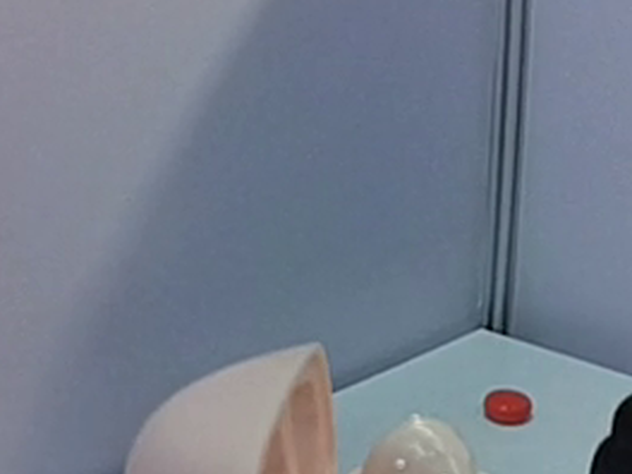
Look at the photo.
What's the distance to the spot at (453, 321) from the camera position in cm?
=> Around 101.3 centimetres.
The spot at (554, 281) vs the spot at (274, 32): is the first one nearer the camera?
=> No.
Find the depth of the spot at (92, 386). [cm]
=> Around 65.6 centimetres.
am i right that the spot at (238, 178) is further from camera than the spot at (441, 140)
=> No.
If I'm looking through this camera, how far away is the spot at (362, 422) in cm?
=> Around 79.0 centimetres.
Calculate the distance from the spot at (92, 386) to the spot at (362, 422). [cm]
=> Around 27.5 centimetres.
